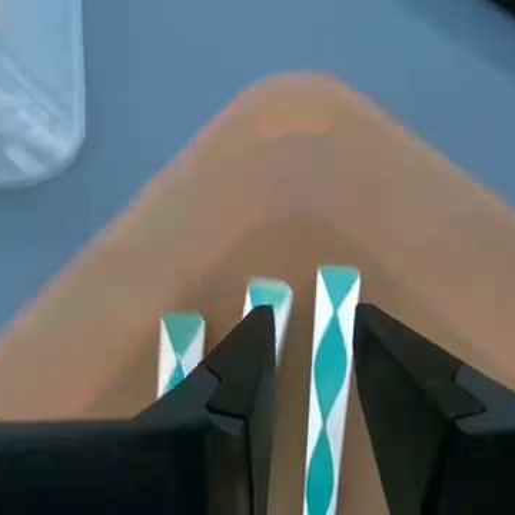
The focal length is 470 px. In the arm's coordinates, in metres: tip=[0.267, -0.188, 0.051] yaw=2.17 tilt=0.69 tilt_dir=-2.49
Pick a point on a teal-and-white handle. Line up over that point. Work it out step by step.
Teal-and-white handle: at (338, 278)
Where the gripper would land: (301, 360)
Gap right in the picture ≈ 0.013 m
Gap up in the picture ≈ 0.026 m
Picture right, in the arm's axes = (cos(yaw), sin(yaw)) = (cos(2.17), sin(2.17)) = (-0.564, 0.826)
Picture up, in the arm's axes = (-sin(yaw), cos(yaw)) = (-0.826, -0.564)
Move = gap right · picture right + gap up · picture up = 0.013 · (-0.564, 0.826) + 0.026 · (-0.826, -0.564) = (-0.029, -0.004) m
Goal = tip + move = (0.267, -0.188) + (-0.029, -0.004) = (0.238, -0.192) m
Distance to move = √((-0.029)² + (-0.004)²) = 0.029 m
Lined up already (within 0.02 m)? 0.029 ≥ 0.02, so no
